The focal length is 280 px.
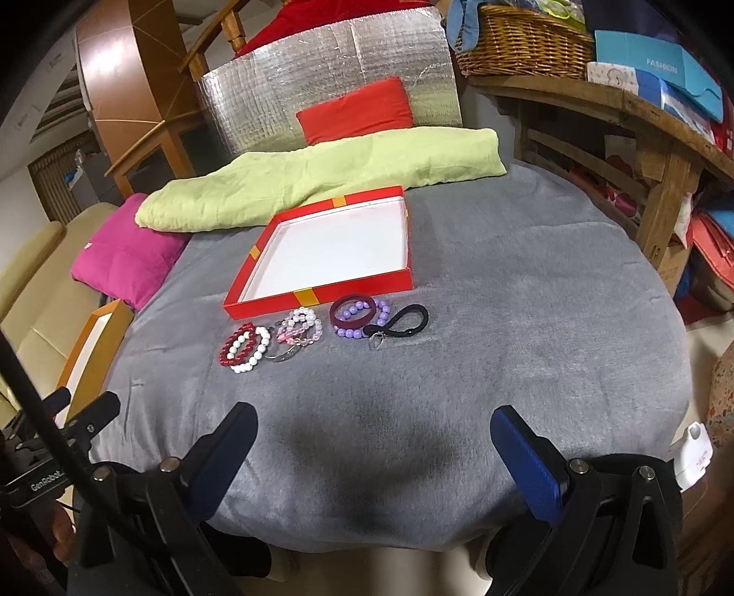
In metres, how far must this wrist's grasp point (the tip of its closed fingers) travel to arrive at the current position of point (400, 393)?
0.13

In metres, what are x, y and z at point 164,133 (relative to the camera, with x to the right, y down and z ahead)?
(-0.787, -0.720, 0.666)

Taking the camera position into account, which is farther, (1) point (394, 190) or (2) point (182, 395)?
(1) point (394, 190)

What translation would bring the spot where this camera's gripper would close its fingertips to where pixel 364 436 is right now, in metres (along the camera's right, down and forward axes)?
(-0.008, 0.064, 0.106)

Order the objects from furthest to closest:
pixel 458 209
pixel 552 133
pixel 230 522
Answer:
pixel 552 133 → pixel 458 209 → pixel 230 522

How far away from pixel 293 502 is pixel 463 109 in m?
1.27

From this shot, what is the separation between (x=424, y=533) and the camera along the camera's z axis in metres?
0.20

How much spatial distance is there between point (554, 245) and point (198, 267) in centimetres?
68.3

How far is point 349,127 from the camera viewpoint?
84.1 centimetres

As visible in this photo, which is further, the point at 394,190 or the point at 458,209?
the point at 394,190

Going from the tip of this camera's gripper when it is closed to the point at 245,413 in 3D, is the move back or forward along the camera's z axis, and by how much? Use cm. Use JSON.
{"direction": "back", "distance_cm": 3.1}

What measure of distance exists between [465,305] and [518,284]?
0.08 metres

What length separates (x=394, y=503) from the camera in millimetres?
206

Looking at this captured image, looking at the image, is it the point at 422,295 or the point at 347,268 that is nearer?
the point at 422,295

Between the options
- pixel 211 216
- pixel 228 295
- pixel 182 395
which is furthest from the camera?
pixel 211 216

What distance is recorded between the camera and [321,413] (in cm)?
25.7

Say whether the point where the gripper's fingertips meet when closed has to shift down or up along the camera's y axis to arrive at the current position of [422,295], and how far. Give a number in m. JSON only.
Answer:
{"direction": "up", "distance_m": 0.067}

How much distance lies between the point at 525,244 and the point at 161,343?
614 mm

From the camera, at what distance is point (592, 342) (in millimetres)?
230

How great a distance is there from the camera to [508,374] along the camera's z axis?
0.776 feet

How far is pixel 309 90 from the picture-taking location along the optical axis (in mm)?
799

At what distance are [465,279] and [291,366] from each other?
8.90 inches

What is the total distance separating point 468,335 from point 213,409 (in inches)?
11.76

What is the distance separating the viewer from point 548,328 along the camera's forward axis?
25.4cm

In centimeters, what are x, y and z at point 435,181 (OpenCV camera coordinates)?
(13.4, -29.6, 53.0)

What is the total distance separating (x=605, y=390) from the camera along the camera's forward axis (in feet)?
0.66

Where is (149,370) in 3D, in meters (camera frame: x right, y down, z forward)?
(-0.374, 0.080, 0.362)
